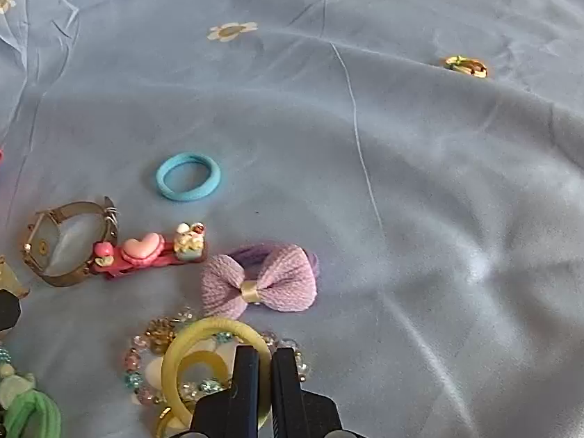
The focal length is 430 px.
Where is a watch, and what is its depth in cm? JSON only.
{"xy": [43, 233], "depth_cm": 23.5}
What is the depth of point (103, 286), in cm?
20.7
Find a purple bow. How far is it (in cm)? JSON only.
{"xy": [286, 277], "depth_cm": 16.6}
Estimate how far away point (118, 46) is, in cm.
39.3
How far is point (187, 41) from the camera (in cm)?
35.6
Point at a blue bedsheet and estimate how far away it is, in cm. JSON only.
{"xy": [561, 280], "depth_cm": 14.2}
